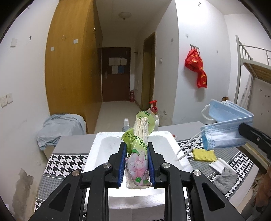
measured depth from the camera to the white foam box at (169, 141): 8.5 inches
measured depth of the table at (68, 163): 12.3 inches
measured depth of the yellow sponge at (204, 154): 13.9 inches
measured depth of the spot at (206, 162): 13.0 inches
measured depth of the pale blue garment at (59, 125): 38.7 inches
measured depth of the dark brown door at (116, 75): 136.6 inches
